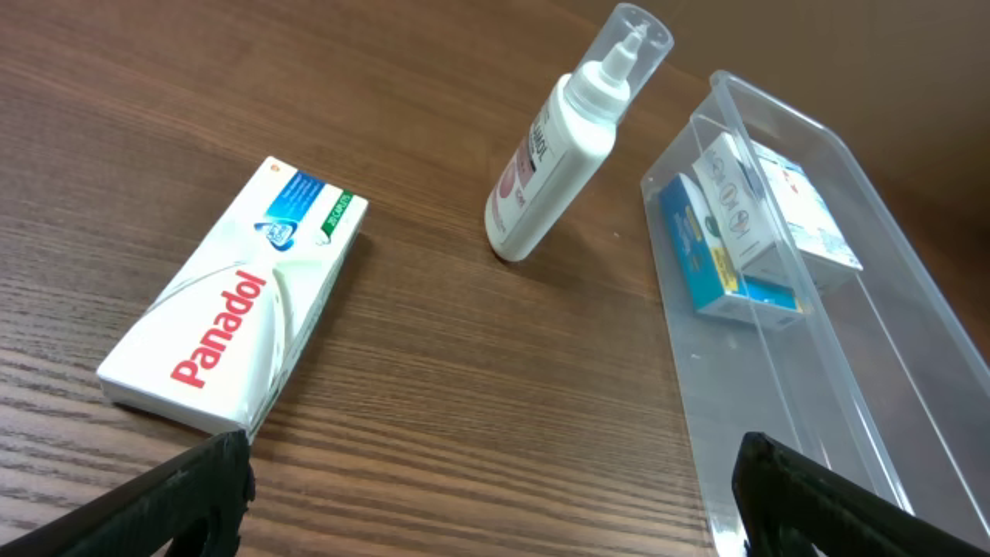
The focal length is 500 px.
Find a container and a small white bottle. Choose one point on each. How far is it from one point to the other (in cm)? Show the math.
Container: at (868, 369), depth ~ 31.2 cm
Small white bottle: at (565, 147), depth ~ 23.3 cm
Gap across the image ~ 23.3 cm
Depth gap = 31.2 - 23.3 = 7.9 cm
Straight-line distance = sqrt(gap across the image**2 + depth gap**2) = sqrt(23.3**2 + 7.9**2) = 24.6 cm
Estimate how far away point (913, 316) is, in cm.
30.1
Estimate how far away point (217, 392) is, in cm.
17.3
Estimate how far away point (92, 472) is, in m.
0.165
